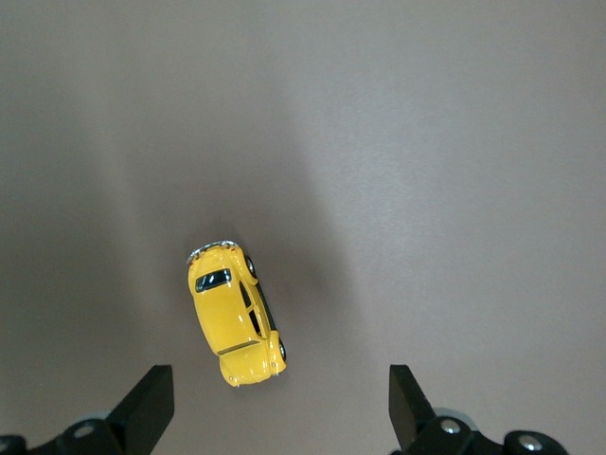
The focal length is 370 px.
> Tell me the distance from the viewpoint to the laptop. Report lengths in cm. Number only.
Not in frame
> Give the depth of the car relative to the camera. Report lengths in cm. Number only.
24.9
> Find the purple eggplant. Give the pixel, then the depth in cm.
Not in frame
